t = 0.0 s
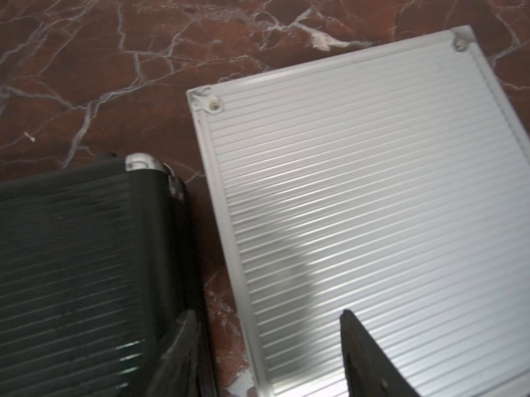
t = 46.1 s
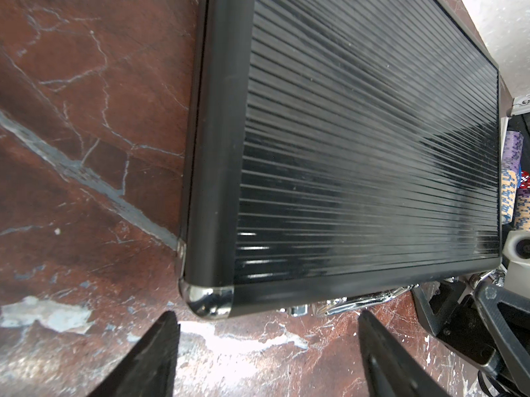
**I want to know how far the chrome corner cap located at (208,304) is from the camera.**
Around 3.1 inches.

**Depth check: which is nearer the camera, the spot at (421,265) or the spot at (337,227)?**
The nearer one is the spot at (337,227).

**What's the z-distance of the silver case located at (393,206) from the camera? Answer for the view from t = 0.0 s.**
The silver case located at (393,206) sits about 4.9 inches away.

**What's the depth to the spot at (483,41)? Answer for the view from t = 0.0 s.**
The depth is 8.8 inches.

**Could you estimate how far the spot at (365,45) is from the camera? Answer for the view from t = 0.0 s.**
8.8 inches, roughly.

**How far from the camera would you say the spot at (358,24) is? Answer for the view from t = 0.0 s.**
I'd estimate 9.0 inches.

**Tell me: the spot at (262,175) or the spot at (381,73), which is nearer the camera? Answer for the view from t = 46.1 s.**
That's the spot at (262,175).

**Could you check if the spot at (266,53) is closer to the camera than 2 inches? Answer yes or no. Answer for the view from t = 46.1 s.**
No.

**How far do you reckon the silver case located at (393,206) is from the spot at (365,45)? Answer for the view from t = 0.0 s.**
Best guess: 7.3 inches.

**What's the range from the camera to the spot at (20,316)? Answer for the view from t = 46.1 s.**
Around 4.1 inches.

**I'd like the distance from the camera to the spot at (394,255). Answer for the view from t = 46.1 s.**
5.1 inches, roughly.

